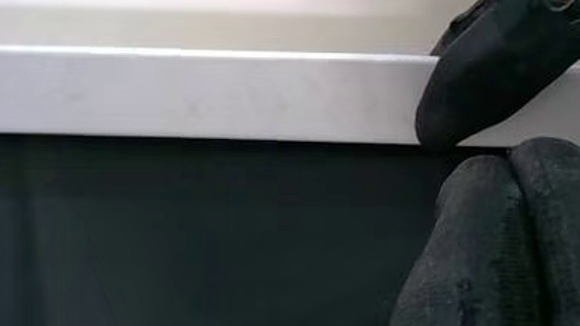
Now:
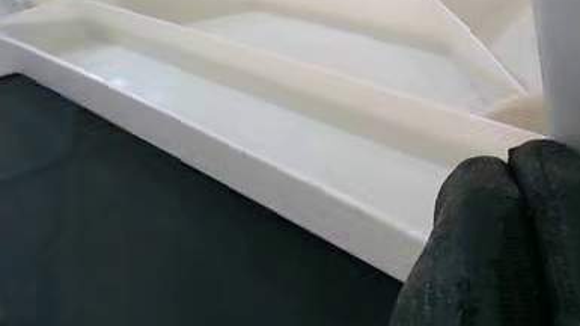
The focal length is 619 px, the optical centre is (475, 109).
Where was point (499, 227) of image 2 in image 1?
on the gripper
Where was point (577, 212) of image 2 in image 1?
on the gripper
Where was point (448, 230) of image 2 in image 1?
on the gripper
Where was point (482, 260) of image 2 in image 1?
on the gripper
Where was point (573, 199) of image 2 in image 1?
on the gripper
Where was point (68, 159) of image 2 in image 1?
out of view
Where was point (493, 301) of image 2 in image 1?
on the gripper
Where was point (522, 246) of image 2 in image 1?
on the gripper
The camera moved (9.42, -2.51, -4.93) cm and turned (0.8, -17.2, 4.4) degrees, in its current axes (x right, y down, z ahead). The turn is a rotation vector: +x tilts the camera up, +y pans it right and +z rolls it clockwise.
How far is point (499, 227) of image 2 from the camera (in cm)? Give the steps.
Match in image 1: it moves with the camera, so can't triangulate
Depth: about 6.9 cm
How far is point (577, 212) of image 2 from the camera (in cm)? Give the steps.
Match in image 1: it moves with the camera, so can't triangulate
Depth: about 7.0 cm
